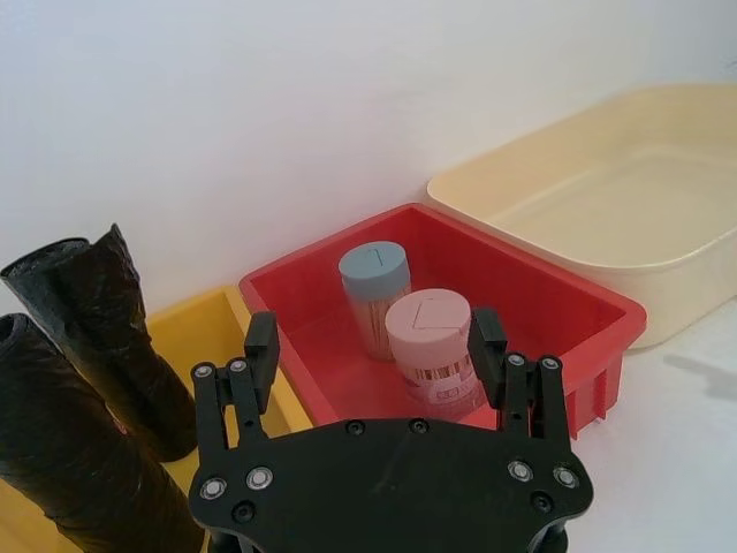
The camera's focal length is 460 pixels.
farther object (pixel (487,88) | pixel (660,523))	pixel (487,88)
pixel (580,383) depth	24cm
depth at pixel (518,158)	53cm
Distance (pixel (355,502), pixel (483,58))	47cm
